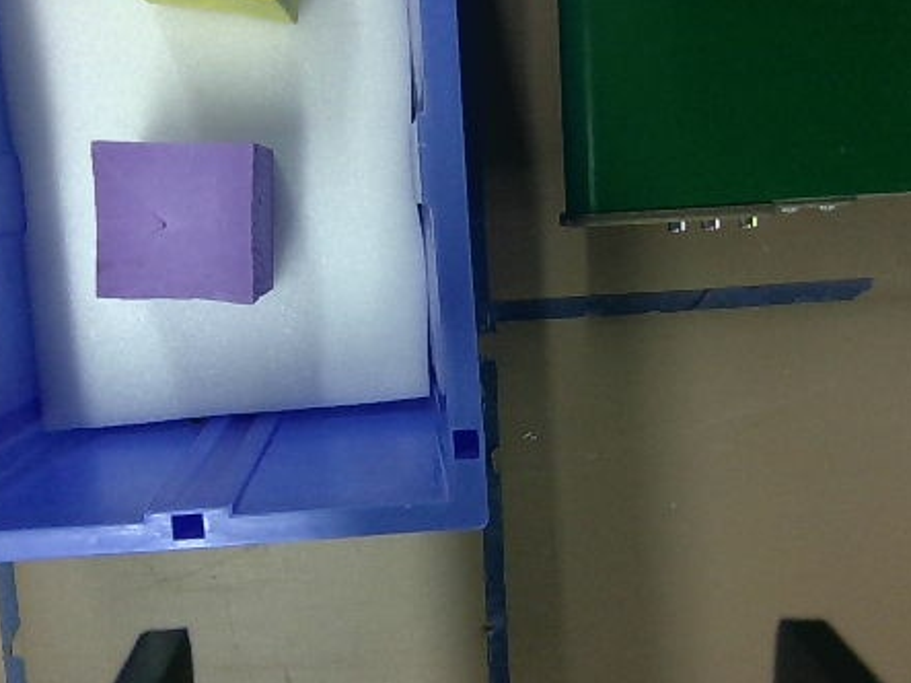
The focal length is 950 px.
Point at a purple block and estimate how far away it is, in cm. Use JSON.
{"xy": [184, 210], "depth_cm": 35.6}
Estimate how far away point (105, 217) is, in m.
0.35
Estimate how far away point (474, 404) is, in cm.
32.4
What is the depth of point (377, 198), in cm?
41.5
